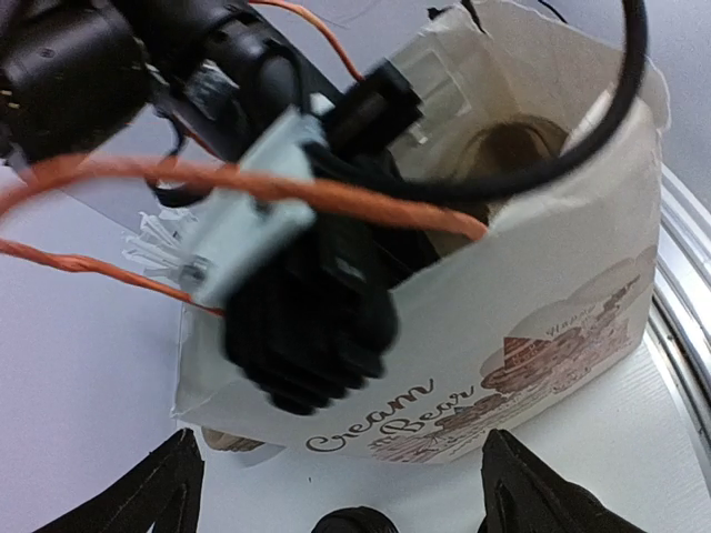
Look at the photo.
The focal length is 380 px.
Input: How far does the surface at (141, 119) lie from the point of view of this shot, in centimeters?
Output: It's about 62.1cm away.
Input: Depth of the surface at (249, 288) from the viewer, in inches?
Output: Roughly 2.8in.
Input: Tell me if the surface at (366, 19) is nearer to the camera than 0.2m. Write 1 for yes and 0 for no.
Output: 0
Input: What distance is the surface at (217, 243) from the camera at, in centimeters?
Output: About 8.2cm from the camera.
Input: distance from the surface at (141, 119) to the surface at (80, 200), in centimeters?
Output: Just about 26.2cm.
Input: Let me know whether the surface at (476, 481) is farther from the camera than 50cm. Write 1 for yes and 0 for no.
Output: 0
